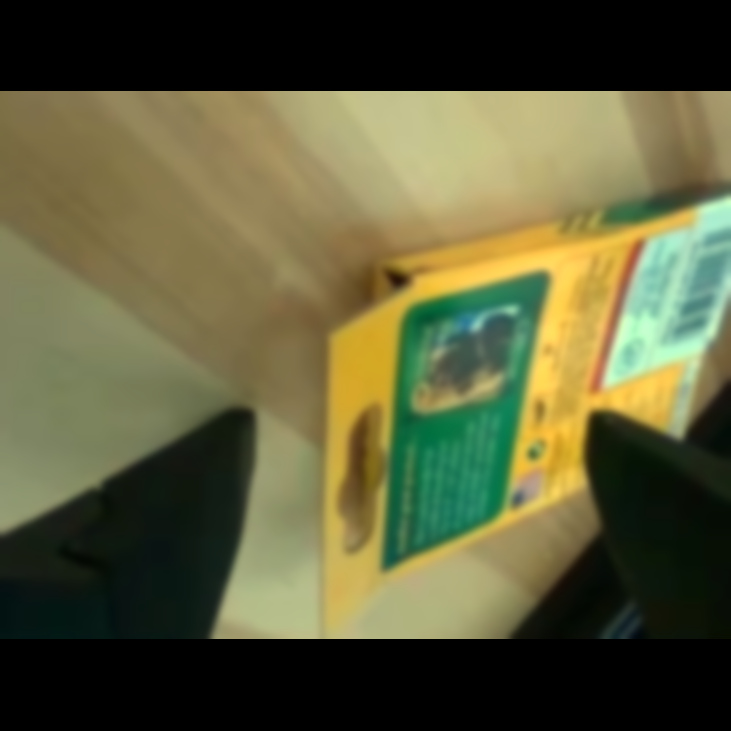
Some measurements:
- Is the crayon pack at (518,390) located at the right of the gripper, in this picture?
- Yes
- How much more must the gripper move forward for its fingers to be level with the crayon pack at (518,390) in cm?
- Looks like 2.1 cm.
